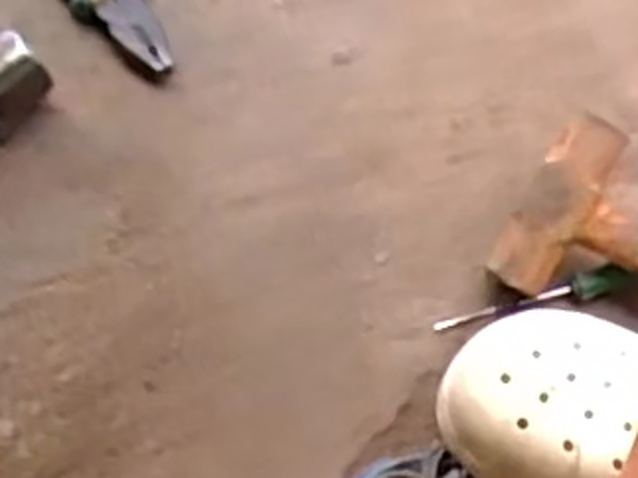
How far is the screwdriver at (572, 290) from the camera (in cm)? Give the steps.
Edge pixels: (436, 332), (629, 272)
Actual size across the line of sight ≈ 11.3 cm
Size in pixels = √((629 - 436)² + (332 - 272)²) = 202 px
Focal length ≈ 1140 px
Depth = focal length × actual size / size in pixels = 1140 × 11.3 / 202 = 63.8 cm
